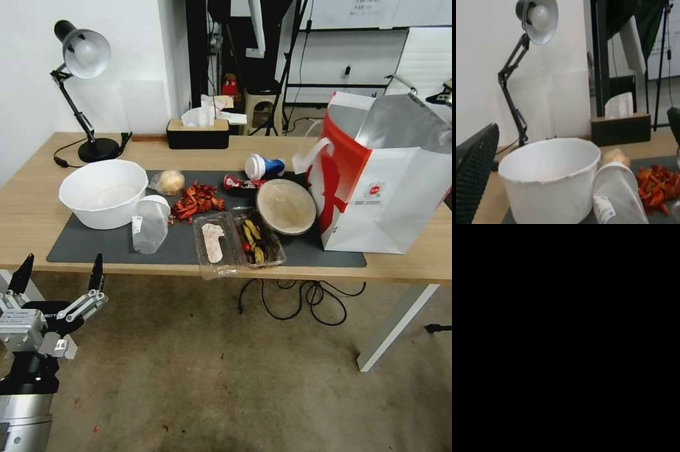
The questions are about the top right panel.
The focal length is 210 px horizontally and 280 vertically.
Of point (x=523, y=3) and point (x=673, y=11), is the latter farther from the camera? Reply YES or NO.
YES
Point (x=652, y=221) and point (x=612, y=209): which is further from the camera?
Point (x=652, y=221)
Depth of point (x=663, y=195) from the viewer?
About 44.2 centimetres
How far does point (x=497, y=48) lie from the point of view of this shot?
About 88.4 centimetres
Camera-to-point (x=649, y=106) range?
About 278.5 centimetres
